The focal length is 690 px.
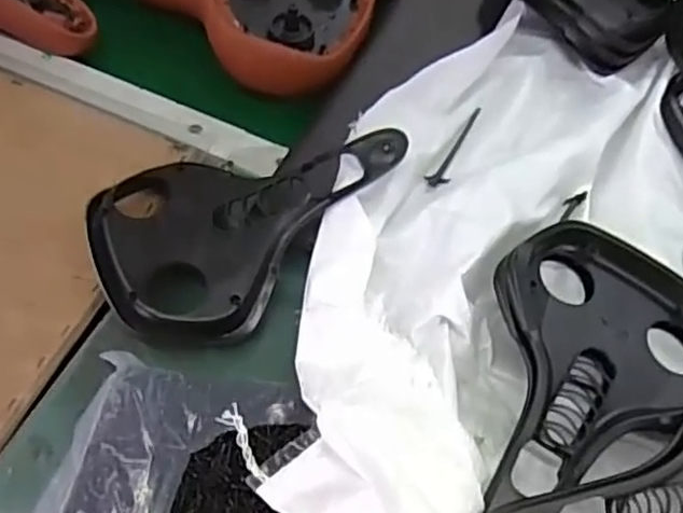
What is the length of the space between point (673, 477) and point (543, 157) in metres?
0.26

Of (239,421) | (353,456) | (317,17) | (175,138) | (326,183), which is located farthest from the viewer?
(317,17)

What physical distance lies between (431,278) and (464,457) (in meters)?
0.14

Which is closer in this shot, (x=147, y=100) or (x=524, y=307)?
(x=524, y=307)

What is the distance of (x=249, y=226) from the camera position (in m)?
0.53

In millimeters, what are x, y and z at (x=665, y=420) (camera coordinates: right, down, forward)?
(207, 108, 450)

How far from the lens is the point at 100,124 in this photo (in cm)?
63.1

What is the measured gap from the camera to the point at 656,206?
58.4 cm

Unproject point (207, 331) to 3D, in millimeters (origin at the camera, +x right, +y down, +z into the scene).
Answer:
(-100, 56, 500)

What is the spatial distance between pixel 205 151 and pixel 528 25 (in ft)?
1.09

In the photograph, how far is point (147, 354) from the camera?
0.48 meters

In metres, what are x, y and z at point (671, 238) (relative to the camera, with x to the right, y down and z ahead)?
(0.257, -0.010, 0.572)

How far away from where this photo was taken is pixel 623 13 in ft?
2.22

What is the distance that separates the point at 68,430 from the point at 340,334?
0.658ft

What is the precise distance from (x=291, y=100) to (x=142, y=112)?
0.452ft

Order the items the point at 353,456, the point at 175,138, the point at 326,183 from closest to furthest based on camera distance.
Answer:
the point at 353,456 → the point at 326,183 → the point at 175,138

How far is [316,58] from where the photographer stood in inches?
25.50

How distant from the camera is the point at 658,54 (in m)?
0.71

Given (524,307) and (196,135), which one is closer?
(524,307)

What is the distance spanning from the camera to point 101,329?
0.49 metres

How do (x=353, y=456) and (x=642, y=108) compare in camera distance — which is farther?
(x=642, y=108)

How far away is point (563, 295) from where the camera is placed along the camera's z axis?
542mm

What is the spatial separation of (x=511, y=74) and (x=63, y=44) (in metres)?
0.41
